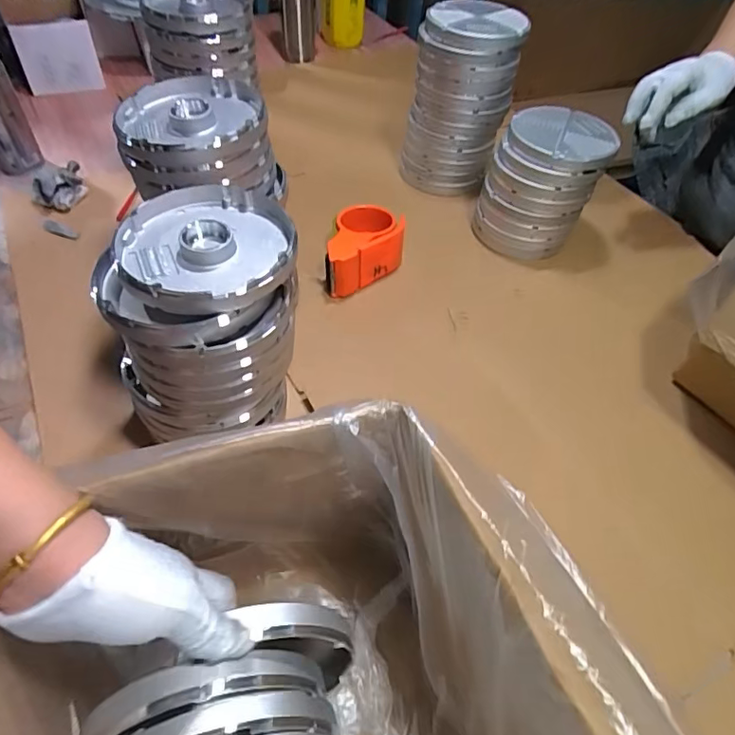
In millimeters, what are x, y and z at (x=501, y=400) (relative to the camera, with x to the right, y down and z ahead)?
(157, 39, 617)

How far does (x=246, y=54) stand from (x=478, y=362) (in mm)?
487

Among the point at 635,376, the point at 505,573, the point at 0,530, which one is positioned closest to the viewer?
the point at 0,530

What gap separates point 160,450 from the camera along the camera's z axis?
0.920 ft

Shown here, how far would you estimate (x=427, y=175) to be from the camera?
2.655ft

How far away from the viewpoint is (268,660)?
0.978ft

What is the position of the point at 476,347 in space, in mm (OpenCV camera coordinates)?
(135, -25, 649)

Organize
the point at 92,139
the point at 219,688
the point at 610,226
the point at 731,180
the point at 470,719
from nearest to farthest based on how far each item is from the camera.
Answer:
the point at 219,688 < the point at 470,719 < the point at 731,180 < the point at 610,226 < the point at 92,139

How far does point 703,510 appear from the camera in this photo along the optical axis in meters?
0.525

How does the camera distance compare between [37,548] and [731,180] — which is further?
[731,180]

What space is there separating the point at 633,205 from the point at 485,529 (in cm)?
77.3

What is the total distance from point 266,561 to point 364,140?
2.475ft

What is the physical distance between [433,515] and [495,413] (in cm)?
31.8

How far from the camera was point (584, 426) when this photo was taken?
582 mm

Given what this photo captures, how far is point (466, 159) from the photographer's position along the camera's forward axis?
0.789 metres

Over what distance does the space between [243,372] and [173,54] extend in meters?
0.467

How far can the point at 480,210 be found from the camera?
2.413 feet

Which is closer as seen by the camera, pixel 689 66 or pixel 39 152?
pixel 689 66

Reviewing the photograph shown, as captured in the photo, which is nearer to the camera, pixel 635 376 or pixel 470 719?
pixel 470 719

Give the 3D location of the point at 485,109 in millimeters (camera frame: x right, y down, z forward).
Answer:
(164, -360, 731)

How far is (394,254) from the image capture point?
67.0cm

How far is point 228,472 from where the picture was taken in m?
0.299
